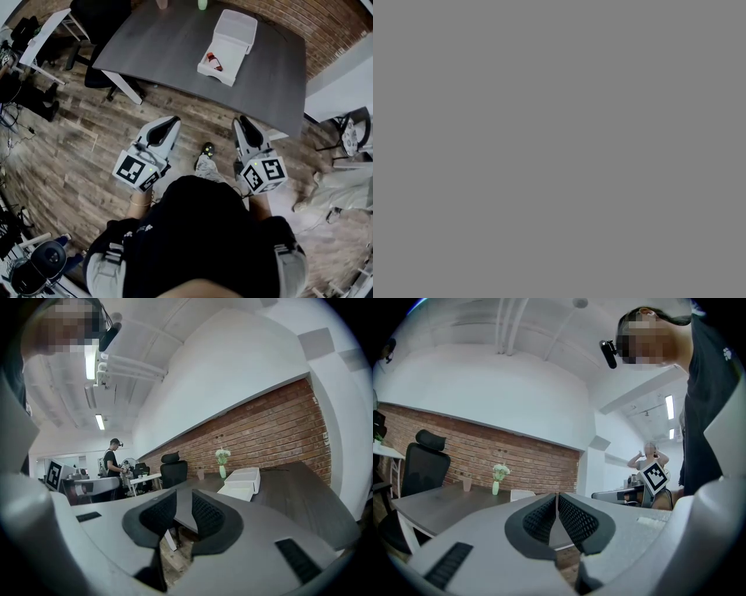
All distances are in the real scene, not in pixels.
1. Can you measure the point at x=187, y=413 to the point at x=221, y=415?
Roughly 48 centimetres
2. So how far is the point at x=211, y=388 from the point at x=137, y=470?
Roughly 261 centimetres
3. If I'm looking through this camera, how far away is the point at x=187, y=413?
Roughly 123 centimetres
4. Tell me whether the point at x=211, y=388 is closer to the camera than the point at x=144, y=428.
Yes
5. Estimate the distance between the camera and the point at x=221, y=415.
Roughly 100 centimetres
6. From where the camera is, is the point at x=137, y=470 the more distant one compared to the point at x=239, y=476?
Yes
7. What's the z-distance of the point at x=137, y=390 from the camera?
Roughly 217 centimetres
